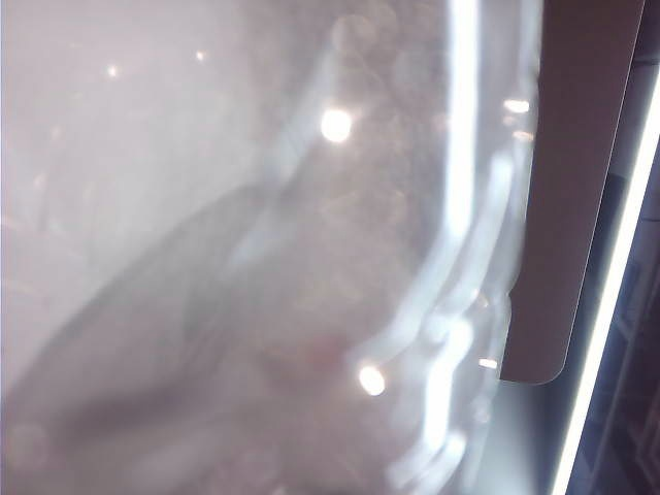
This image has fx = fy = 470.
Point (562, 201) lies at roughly 482 mm from the camera.
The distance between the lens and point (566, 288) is 525 mm.
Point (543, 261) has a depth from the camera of 510 mm.
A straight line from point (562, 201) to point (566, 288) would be 105 mm long.
